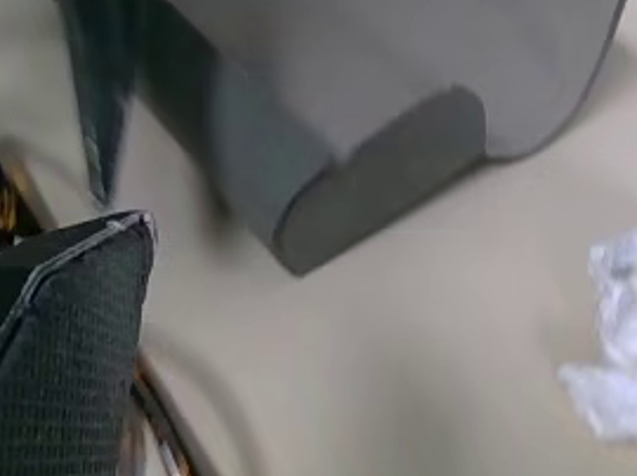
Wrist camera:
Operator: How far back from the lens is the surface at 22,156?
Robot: 9.2 inches.
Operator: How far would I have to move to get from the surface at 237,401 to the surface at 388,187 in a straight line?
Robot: 2.3 inches.
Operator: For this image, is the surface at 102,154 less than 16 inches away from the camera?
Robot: Yes.
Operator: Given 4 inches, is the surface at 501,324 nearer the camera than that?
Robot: No.
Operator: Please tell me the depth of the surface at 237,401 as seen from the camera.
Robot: 7.3 inches.
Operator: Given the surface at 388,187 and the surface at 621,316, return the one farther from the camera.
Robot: The surface at 388,187.
